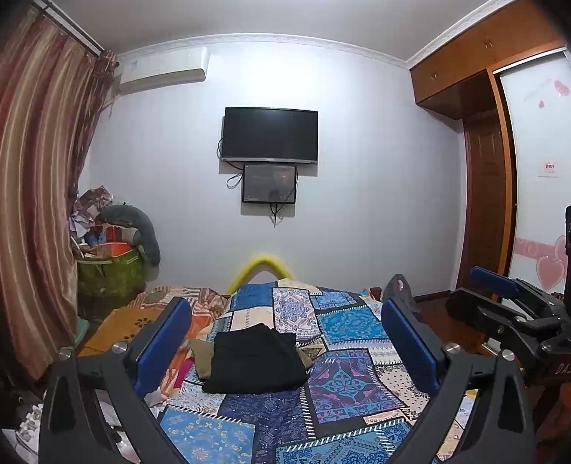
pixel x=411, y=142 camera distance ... 1848 millimetres
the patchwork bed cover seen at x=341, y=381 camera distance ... 483 millimetres
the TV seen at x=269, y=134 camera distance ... 1635 millimetres
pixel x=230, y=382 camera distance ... 460 millimetres
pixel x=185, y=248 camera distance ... 1727 millimetres
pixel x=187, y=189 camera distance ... 1675 millimetres
